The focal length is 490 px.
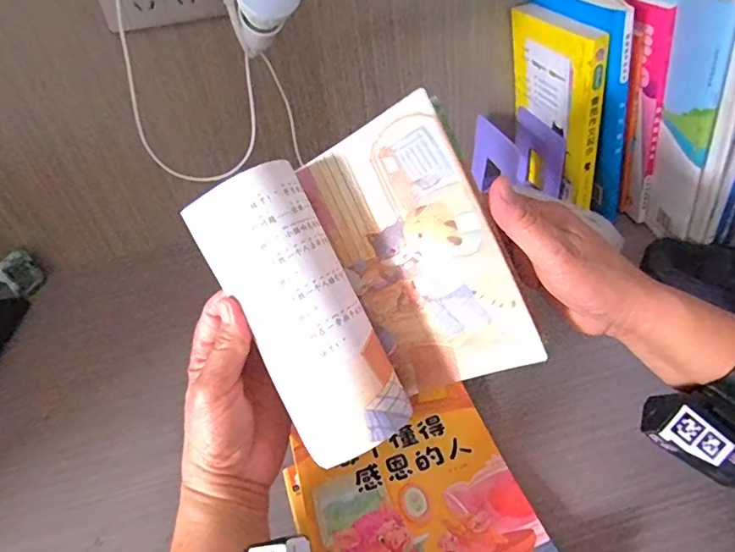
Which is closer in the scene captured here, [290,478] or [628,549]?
[628,549]

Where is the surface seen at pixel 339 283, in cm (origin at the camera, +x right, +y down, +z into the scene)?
(-1.8, 0.5, 31.9)

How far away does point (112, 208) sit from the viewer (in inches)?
23.81

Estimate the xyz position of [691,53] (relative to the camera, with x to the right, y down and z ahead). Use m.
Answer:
(0.276, -0.189, 0.415)

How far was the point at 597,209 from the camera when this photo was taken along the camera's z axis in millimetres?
589

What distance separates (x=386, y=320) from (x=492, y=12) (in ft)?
1.376

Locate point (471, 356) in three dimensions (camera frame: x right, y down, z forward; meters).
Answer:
(0.072, 0.056, 0.339)

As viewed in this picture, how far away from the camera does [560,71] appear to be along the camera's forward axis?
511mm

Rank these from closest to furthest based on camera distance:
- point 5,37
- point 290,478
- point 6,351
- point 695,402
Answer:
point 695,402 → point 290,478 → point 5,37 → point 6,351

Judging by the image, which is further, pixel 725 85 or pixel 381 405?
pixel 725 85

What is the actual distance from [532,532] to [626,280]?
179 mm

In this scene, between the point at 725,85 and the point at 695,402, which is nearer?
the point at 695,402

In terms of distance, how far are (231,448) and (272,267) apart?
0.374 ft

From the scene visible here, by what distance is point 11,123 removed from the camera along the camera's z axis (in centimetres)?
52.2

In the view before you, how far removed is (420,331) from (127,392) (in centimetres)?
30.2

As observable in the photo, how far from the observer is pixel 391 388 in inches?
12.59

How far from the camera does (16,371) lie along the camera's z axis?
52.2 cm

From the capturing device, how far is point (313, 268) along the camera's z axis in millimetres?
309

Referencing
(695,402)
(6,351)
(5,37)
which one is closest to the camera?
(695,402)

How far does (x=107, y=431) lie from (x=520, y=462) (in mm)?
359

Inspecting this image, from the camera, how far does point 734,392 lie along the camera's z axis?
0.298 meters

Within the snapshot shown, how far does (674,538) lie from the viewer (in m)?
0.325

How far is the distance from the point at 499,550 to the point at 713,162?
15.35 inches
